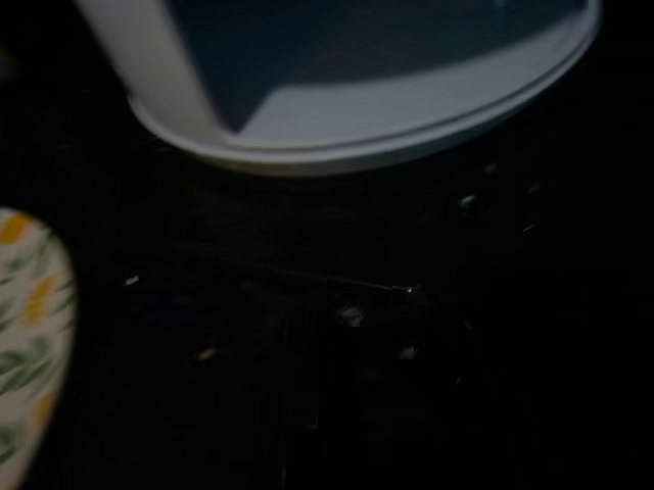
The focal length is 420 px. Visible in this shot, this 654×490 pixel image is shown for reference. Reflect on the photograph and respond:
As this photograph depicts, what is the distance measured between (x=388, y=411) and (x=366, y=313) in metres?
0.026

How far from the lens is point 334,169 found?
0.163m

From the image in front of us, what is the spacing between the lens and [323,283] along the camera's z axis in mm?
133

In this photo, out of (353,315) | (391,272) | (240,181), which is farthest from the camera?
(240,181)

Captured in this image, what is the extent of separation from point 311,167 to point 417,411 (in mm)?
108

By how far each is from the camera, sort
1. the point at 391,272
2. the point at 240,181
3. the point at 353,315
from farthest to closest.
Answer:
the point at 240,181
the point at 391,272
the point at 353,315

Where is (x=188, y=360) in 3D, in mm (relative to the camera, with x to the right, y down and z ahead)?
(-43, 36, 126)

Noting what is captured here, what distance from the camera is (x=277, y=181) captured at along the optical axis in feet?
0.558

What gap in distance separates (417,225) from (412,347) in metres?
0.061

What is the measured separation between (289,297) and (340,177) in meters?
0.057

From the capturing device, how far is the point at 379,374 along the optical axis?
87mm

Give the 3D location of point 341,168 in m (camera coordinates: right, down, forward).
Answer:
(0.005, -0.029, 0.163)

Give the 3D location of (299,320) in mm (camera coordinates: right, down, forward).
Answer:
(-7, 19, 103)

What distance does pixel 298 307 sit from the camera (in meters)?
0.129

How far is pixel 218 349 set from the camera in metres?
0.125

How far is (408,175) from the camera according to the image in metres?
0.158

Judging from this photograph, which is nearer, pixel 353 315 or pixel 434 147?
pixel 353 315

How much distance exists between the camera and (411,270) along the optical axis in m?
0.132

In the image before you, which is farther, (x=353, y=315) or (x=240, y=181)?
(x=240, y=181)

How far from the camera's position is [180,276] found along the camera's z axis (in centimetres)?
14.7

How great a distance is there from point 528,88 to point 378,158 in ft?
0.204

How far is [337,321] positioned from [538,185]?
0.304ft
